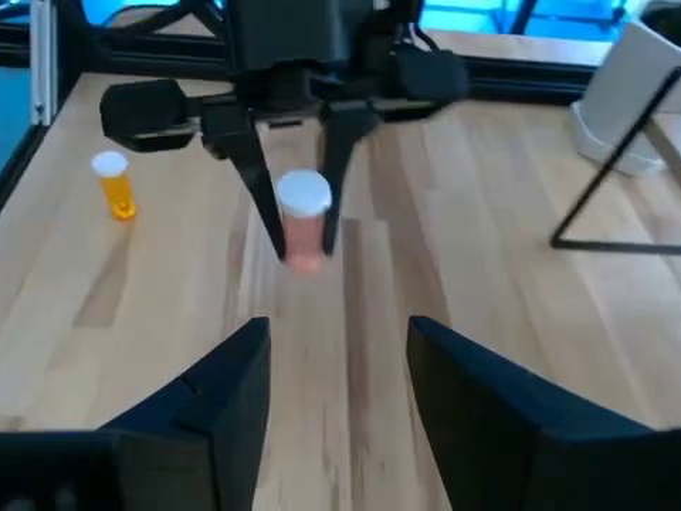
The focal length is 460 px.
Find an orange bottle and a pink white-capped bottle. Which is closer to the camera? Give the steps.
Orange bottle: at (109, 163), depth ≈ 38.0 cm
Pink white-capped bottle: at (304, 190), depth ≈ 22.7 cm
Comparison: 22.7 < 38.0
Closer to the camera: pink white-capped bottle
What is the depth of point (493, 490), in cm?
6.9
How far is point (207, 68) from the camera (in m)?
0.57
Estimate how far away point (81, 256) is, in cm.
39.4
